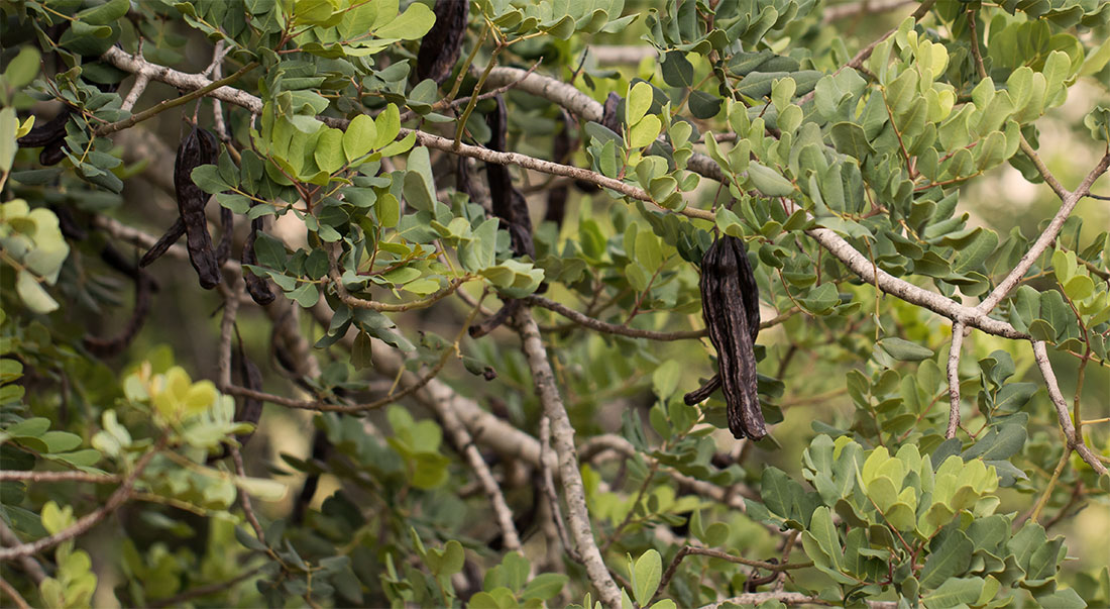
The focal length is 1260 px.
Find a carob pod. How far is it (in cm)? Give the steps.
Pixel: (506, 213)
Opposite edges: (498, 96), (506, 320)
Span in pixels = sqrt((506 - 498)**2 + (320 - 96)**2) = 224 px
Real span ~ 18.5 cm
Depth = focal length * real span / span in pixels = 1260 * 18.5 / 224 = 104.1 cm
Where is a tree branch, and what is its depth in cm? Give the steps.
Pixel: (955, 379)
Opposite edges: (952, 436), (958, 321)
Span in pixels = sqrt((958 - 952)**2 + (436 - 321)**2) = 115 px
Real span ~ 7.6 cm
Depth = focal length * real span / span in pixels = 1260 * 7.6 / 115 = 83.3 cm
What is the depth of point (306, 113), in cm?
81.9
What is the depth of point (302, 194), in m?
0.846
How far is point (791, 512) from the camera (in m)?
0.884
